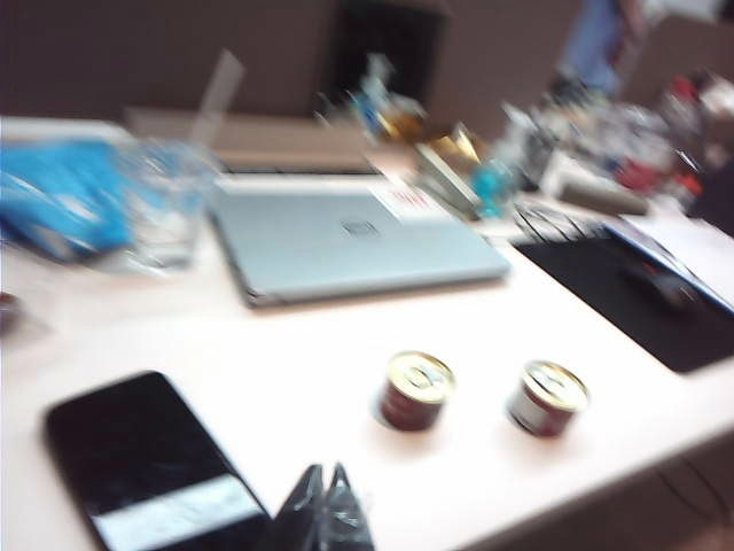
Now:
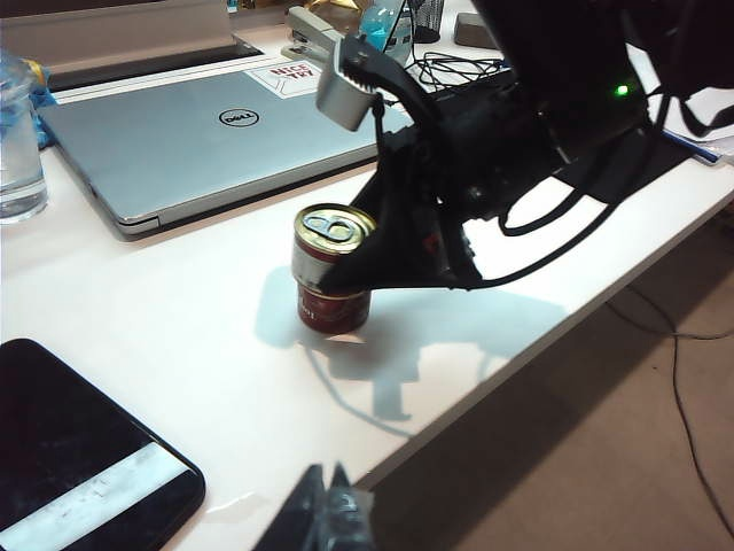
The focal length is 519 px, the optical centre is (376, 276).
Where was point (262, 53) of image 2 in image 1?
[383, 175]
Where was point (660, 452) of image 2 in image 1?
out of view
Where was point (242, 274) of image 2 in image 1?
[337, 360]
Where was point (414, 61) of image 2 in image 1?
[514, 206]
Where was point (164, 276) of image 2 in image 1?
[274, 346]
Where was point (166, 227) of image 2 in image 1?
[288, 305]
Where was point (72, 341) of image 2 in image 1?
[192, 383]
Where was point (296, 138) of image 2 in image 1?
[404, 254]
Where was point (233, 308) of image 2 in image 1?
[324, 388]
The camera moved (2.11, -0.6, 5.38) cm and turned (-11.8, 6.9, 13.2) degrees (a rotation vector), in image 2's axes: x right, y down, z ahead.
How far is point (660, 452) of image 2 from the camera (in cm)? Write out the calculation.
In image 1: out of view, so can't triangulate
Depth ≈ 126.2 cm
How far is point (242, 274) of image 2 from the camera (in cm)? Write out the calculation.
In image 1: (337, 360)
Lens distortion: small
With the camera's turn undone = (337, 360) rotated by (11.8, -6.9, -13.2) degrees = (283, 268)
Shift in x = 283 − 242 = 41 px
Pixels from centre = 283 − 376 = -93 px
Depth = (focal length × move right − pixels from centre × move ahead) / shift = (519 × 2.11 − (-93) × 5.38) / 41 = (1095.09 − (-500.34)) / 41 = 1595.43 / 41 = 38.9 cm
